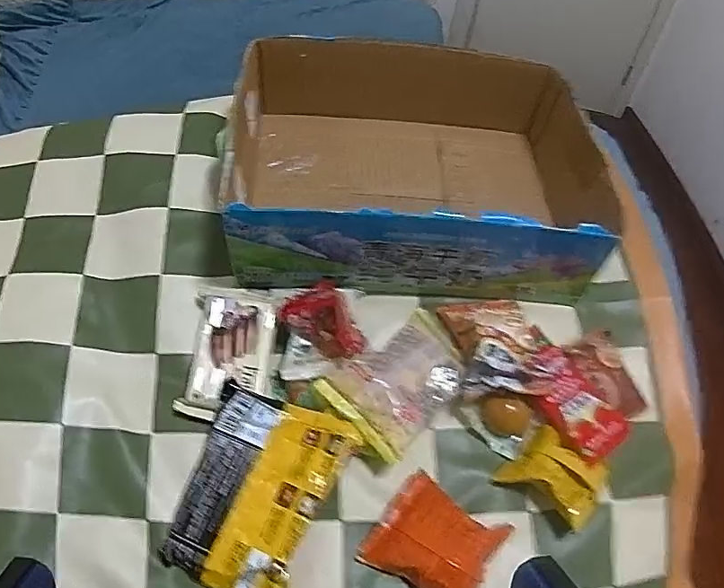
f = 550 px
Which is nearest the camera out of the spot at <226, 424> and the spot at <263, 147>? In the comparison between the spot at <226, 424> and the spot at <263, 147>, the closer to the camera is the spot at <226, 424>.
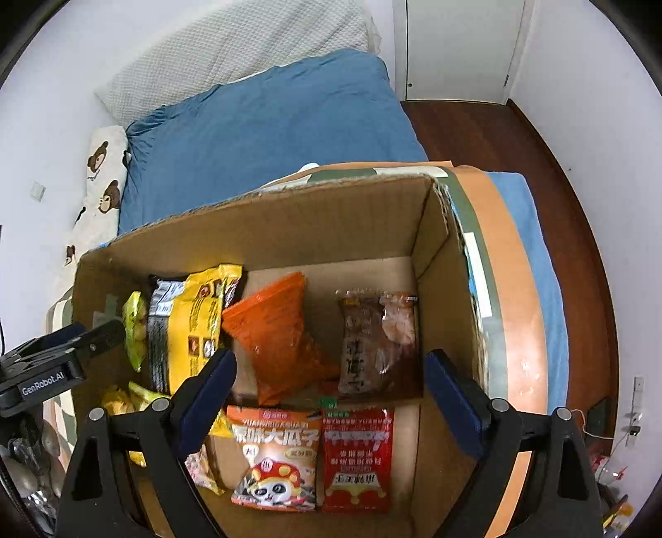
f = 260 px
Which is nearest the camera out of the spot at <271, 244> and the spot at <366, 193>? In the comparison between the spot at <271, 244> and the spot at <366, 193>, the closer to the camera is the spot at <366, 193>.
